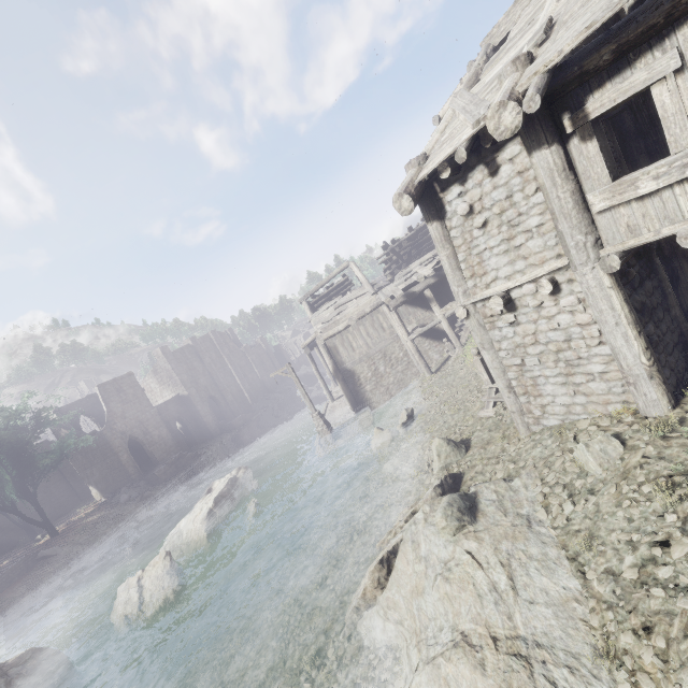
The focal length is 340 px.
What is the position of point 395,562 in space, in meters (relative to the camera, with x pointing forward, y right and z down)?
(7.07, 1.05, 4.50)

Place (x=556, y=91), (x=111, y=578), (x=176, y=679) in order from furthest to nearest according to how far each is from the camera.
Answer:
1. (x=111, y=578)
2. (x=176, y=679)
3. (x=556, y=91)

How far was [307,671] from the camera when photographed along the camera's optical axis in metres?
7.15

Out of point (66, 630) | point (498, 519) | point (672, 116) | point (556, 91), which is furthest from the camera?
point (66, 630)

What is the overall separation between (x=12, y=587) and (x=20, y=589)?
43.3 inches

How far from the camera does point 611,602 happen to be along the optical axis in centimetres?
429

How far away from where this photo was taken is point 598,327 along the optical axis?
6188 millimetres

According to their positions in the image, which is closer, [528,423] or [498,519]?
[498,519]

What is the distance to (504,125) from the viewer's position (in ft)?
17.5

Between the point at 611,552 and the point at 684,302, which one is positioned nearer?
the point at 611,552

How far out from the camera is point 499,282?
24.0ft

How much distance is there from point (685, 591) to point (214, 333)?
51.6m

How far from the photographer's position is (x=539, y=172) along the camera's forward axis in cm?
581

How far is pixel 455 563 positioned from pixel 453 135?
8.10 m

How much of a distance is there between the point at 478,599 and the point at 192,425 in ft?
139

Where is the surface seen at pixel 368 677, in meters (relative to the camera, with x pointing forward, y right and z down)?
(6.13, 0.43, 5.95)

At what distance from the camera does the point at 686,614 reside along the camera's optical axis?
11.9ft

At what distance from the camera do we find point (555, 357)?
7055 mm

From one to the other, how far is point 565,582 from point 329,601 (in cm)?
608

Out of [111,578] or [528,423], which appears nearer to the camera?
[528,423]

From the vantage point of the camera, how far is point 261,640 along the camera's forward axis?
905 centimetres

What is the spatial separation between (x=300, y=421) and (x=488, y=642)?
98.7ft

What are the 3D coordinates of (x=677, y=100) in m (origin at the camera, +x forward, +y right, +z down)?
(4.43, 4.30, -3.14)
